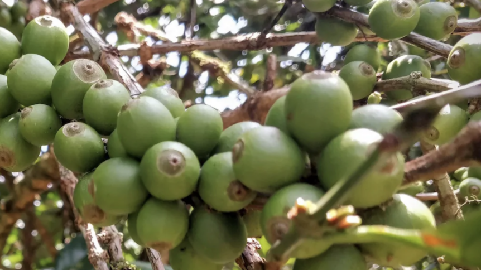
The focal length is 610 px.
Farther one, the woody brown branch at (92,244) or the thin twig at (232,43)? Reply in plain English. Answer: The thin twig is farther.
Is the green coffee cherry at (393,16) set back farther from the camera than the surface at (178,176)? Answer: Yep
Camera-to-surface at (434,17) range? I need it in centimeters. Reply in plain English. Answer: About 17.3 cm.
